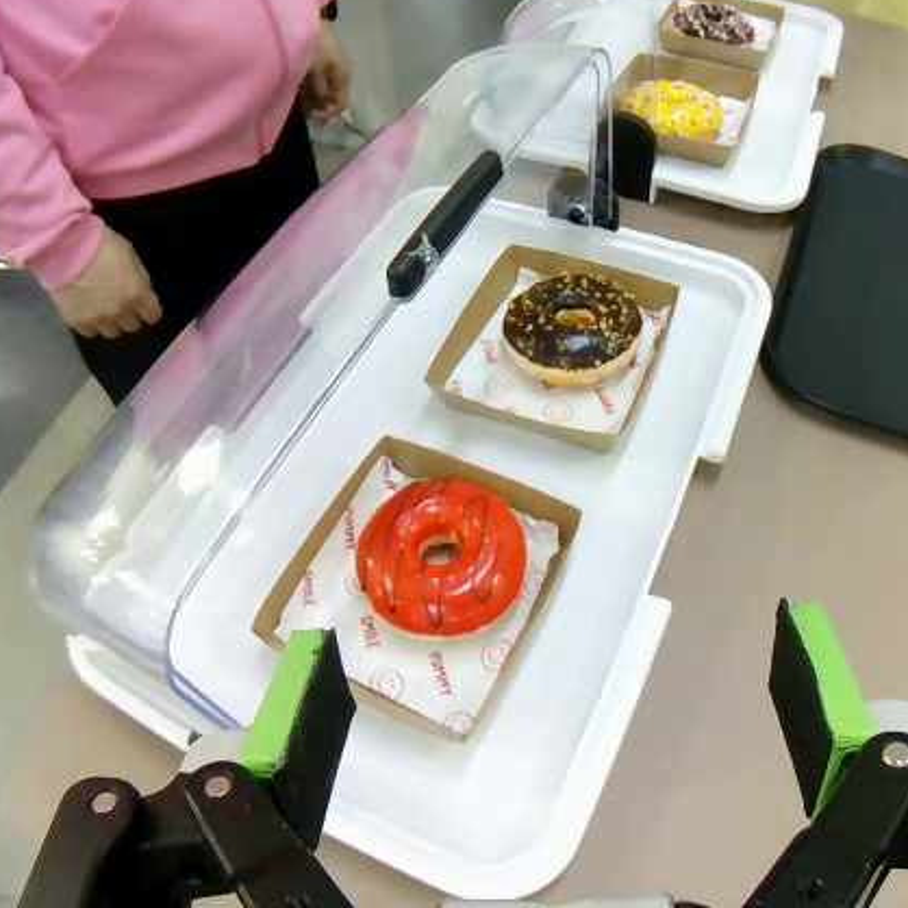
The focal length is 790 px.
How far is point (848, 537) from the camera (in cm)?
44.9
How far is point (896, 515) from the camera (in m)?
0.455
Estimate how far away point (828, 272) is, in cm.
59.2
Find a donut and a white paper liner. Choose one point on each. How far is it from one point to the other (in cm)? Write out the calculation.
Donut: pixel (442, 550), depth: about 42.7 cm
White paper liner: pixel (442, 678), depth: about 40.3 cm
Offset in the image plane: about 6.6 cm
Depth offset = 42.7 - 40.3 = 2.4 cm
Straight-line distance = sqrt(offset in the image plane^2 + depth offset^2) = sqrt(6.6^2 + 2.4^2) = 7.0 cm
